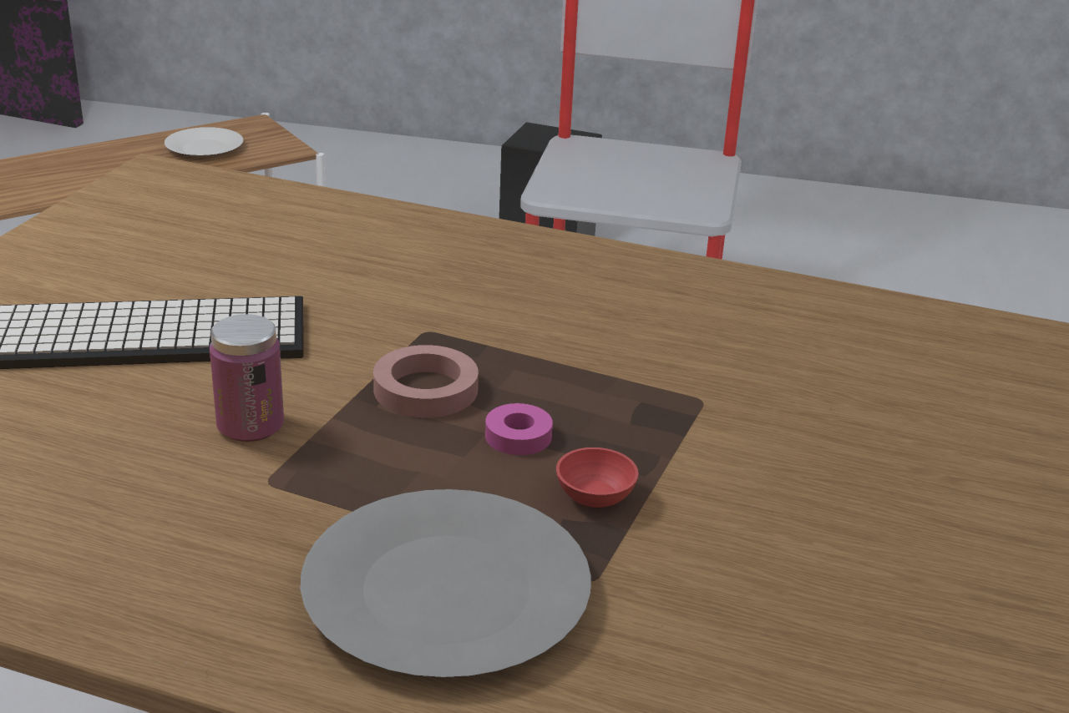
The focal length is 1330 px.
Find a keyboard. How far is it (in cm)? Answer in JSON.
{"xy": [134, 331], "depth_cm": 152.1}
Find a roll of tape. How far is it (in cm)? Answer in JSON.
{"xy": [517, 438], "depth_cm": 135.9}
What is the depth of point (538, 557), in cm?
121.0
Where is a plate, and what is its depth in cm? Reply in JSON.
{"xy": [445, 583], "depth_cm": 118.1}
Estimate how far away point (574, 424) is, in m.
1.42
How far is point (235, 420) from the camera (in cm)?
134.9
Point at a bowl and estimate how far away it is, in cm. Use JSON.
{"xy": [596, 476], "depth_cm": 132.8}
